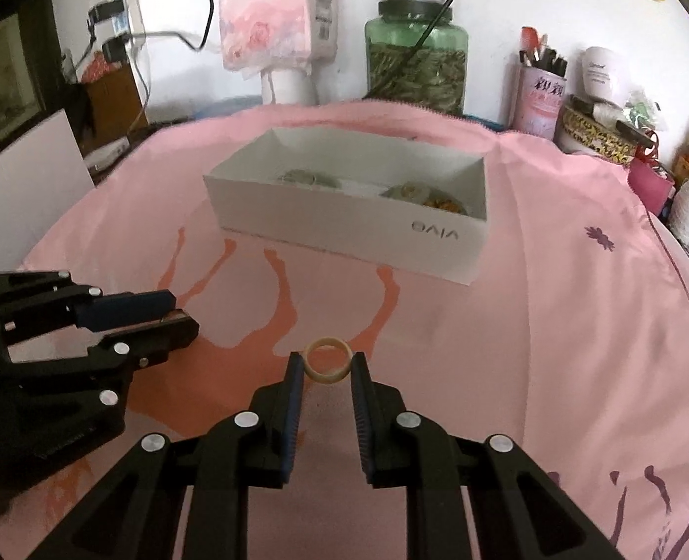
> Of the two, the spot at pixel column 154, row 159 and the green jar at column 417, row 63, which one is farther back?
spot at pixel column 154, row 159
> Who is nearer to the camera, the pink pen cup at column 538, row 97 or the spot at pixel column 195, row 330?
spot at pixel column 195, row 330
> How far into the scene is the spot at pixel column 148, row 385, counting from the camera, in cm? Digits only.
13
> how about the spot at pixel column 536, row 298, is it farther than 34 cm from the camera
no
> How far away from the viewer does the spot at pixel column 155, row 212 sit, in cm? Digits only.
24
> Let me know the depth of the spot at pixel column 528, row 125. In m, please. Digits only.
0.28
